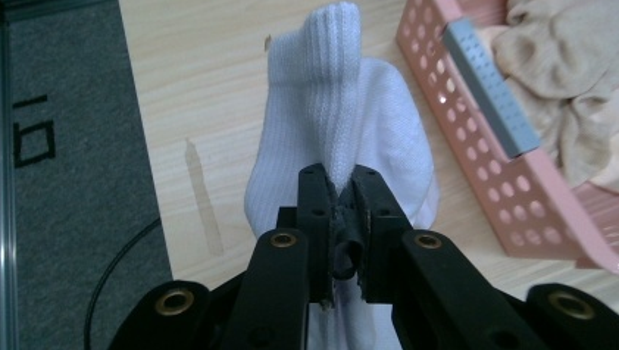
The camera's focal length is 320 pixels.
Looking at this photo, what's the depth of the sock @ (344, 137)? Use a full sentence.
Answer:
Seen from the camera, the sock @ (344, 137) lies at a depth of 94 mm.
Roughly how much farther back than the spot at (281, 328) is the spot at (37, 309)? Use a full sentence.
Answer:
Along the optical axis, the spot at (37, 309) is offset behind the spot at (281, 328) by 758 mm.
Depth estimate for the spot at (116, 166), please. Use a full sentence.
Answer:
Measured from the camera, the spot at (116, 166) is 908 mm away.
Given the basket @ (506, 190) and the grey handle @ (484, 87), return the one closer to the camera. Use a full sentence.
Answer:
Between the basket @ (506, 190) and the grey handle @ (484, 87), the lens is nearest to the grey handle.
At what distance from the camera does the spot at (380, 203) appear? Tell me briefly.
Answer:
The depth of the spot at (380, 203) is 84 mm.
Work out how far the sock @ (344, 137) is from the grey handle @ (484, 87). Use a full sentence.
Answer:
The segment joining the sock @ (344, 137) and the grey handle @ (484, 87) has a length of 106 mm.
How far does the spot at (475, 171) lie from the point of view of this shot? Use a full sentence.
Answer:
From where the picture was taken, the spot at (475, 171) is about 217 mm away.
